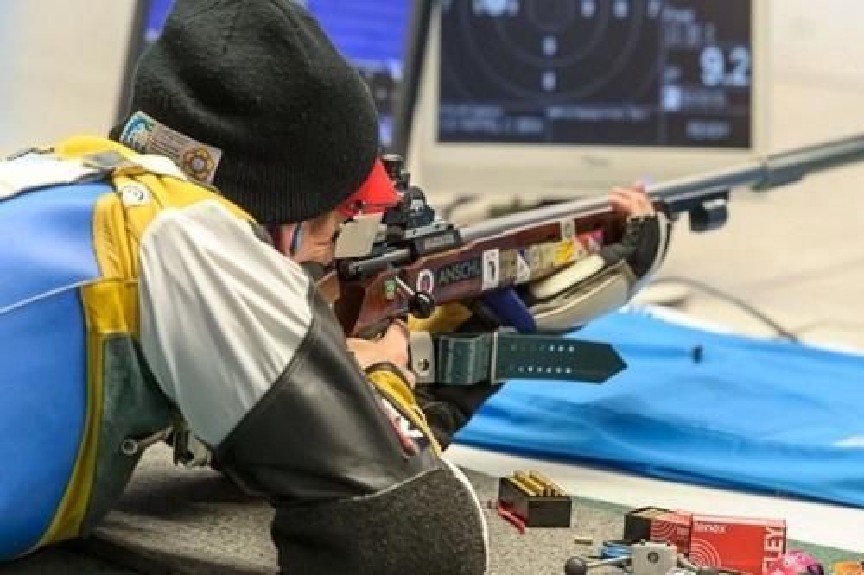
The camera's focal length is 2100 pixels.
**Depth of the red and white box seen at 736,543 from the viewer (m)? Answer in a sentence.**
Relative to the camera, the red and white box seen at 736,543 sits at a depth of 1.99 metres.

